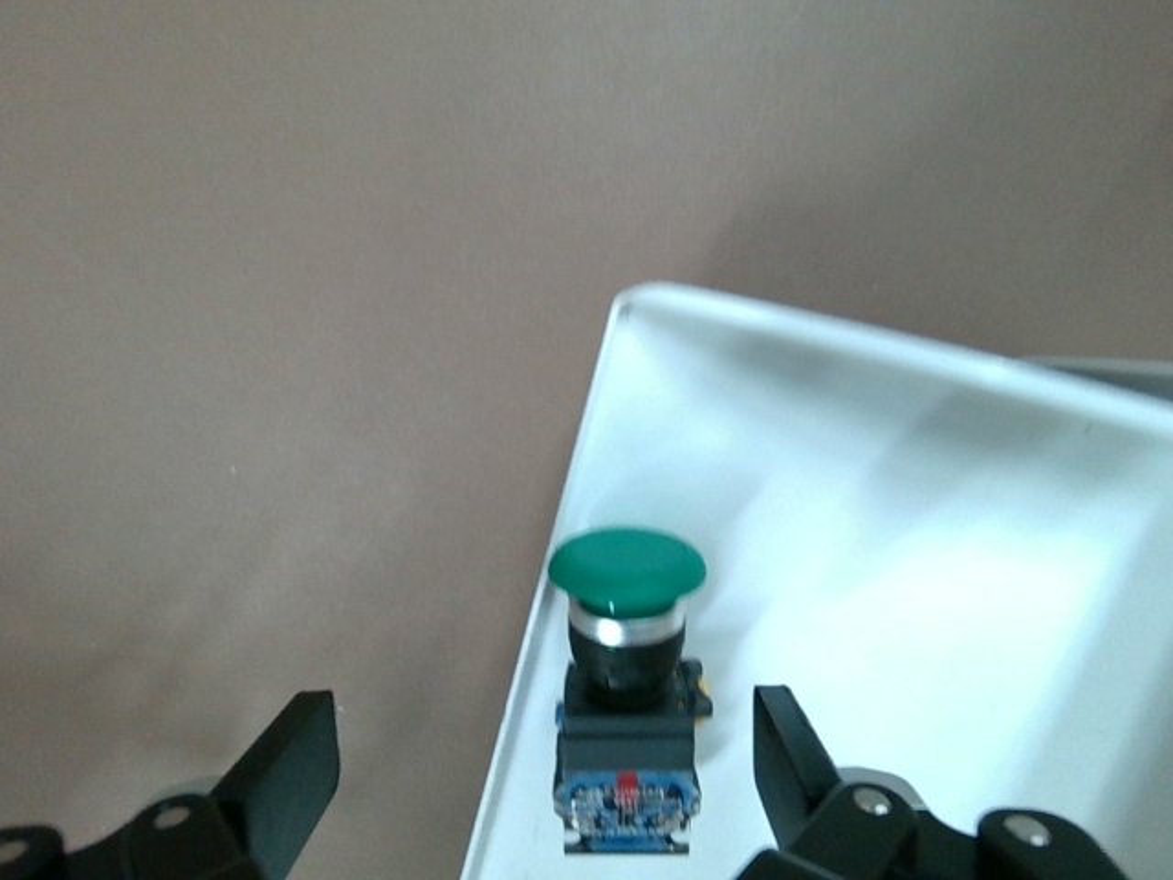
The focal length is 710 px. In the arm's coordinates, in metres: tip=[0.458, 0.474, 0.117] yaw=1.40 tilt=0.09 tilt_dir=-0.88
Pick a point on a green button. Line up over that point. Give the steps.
Green button: pixel (625, 572)
Where the gripper would land: (554, 654)
Gap right in the picture ≈ 0.019 m
Gap up in the picture ≈ 0.021 m
Picture right, in the arm's axes = (cos(yaw), sin(yaw)) = (cos(1.40), sin(1.40)) = (0.170, 0.985)
Picture up, in the arm's axes = (-sin(yaw), cos(yaw)) = (-0.985, 0.170)
Move = gap right × picture right + gap up × picture up = 0.019 × (0.170, 0.985) + 0.021 × (-0.985, 0.170) = (-0.017, 0.022) m
Target = tip + move = (0.458, 0.474) + (-0.017, 0.022) = (0.441, 0.496) m
Length of the move = √((-0.017)² + 0.022²) = 0.028 m
Lined up before moving (within 0.02 m)? 0.028 ≥ 0.02, so no
